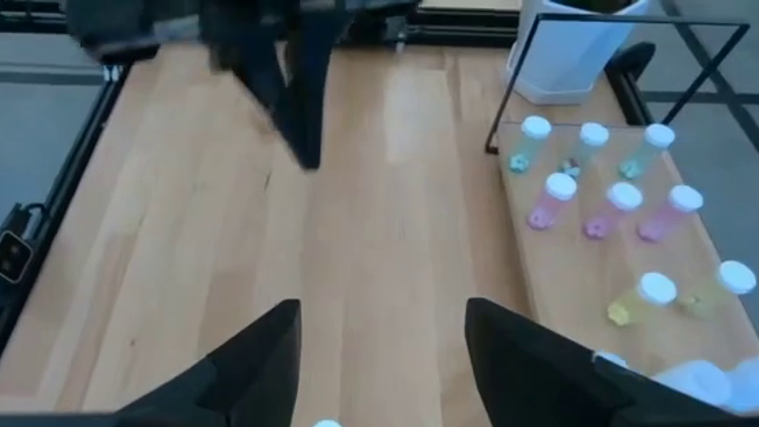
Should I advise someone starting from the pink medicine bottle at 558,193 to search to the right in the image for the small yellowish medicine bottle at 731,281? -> yes
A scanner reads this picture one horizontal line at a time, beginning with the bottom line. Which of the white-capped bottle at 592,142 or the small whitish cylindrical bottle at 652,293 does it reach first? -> the small whitish cylindrical bottle
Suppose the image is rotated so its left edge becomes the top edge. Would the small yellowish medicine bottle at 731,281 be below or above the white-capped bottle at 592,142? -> below
